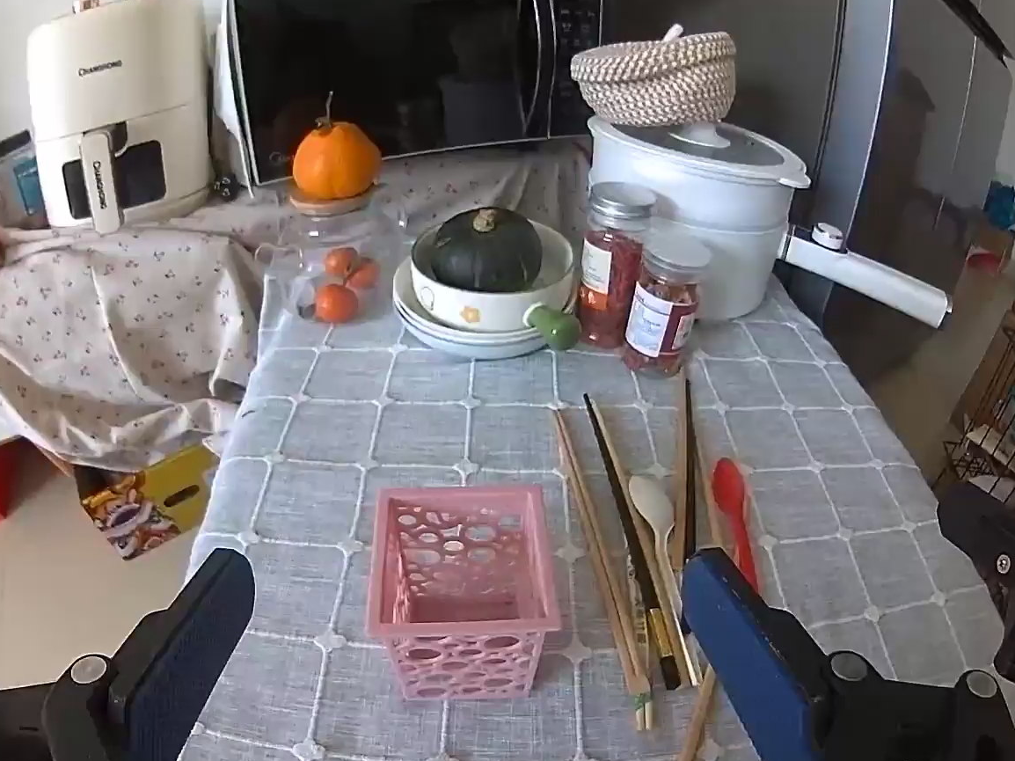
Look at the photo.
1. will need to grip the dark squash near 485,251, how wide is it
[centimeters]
10.0 cm
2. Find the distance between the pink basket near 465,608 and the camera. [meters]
0.307 m
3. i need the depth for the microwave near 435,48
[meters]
0.526 m
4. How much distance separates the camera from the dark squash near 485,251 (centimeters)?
44.7 cm
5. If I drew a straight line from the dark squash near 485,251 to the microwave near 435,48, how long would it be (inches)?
11.6 in
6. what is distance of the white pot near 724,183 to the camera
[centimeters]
41.6 cm
